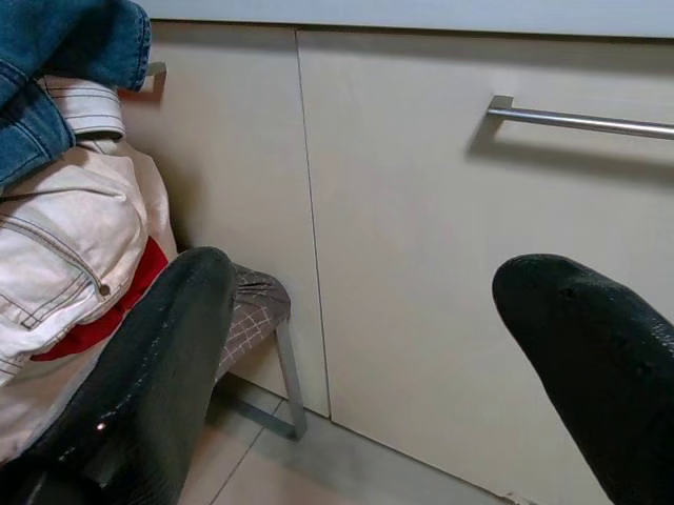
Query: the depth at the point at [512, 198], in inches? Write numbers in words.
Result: Fourteen inches.
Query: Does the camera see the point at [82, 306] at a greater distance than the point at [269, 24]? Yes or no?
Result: No.
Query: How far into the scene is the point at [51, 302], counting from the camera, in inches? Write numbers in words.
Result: Eleven inches.
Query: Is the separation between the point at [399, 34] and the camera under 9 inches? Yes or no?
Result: No.
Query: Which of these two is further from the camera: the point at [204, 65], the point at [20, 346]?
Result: The point at [204, 65].
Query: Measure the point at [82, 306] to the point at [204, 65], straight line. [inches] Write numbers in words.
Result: Eleven inches.
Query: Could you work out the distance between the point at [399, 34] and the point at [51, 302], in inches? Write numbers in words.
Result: Thirteen inches.
